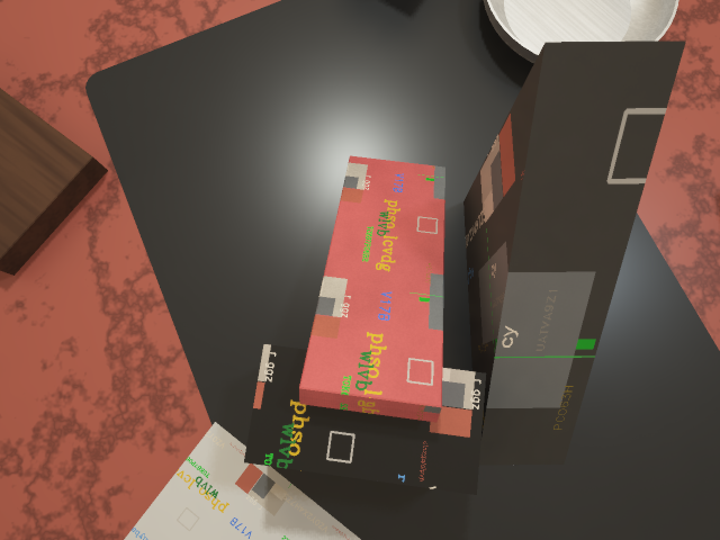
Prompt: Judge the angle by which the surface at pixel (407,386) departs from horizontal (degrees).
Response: about 30°

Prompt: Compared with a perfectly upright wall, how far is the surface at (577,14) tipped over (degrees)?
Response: about 90°

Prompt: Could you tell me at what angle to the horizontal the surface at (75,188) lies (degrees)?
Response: about 90°

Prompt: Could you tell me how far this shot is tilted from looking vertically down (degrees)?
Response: about 13°

